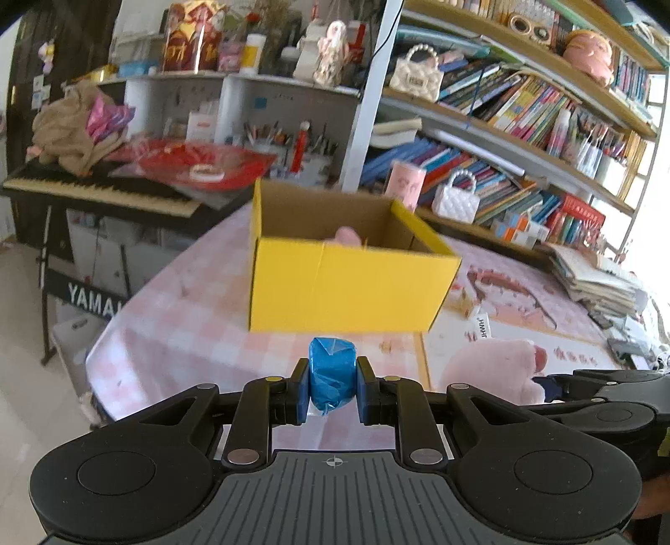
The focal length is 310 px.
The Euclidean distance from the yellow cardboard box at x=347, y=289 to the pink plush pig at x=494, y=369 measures 193 mm.
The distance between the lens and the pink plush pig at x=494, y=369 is 173 mm.
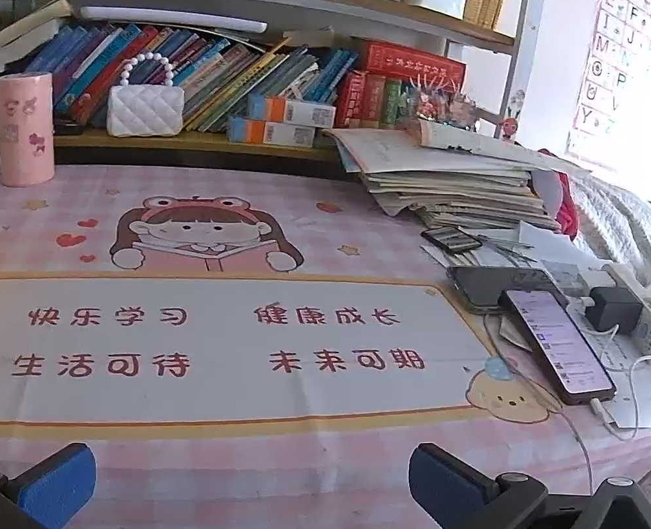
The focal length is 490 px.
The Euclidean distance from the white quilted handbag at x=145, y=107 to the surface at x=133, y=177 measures 134 mm.
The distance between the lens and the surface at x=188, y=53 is 760 mm.
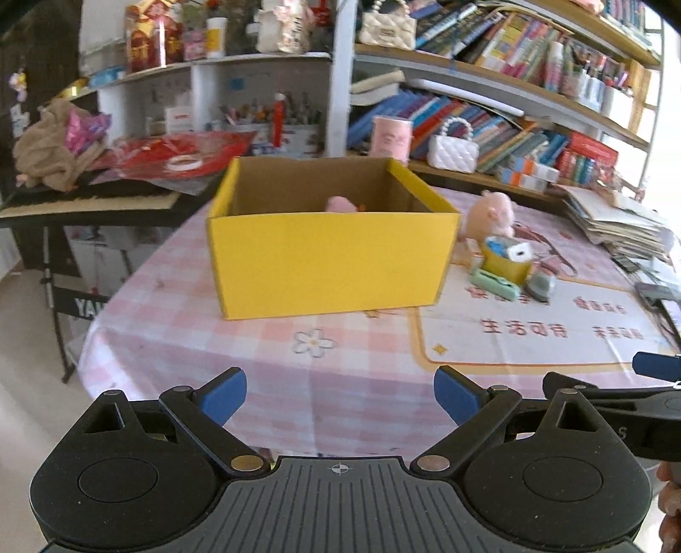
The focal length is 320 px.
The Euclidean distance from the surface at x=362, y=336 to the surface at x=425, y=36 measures 729 mm.
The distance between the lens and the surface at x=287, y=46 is 546 mm.
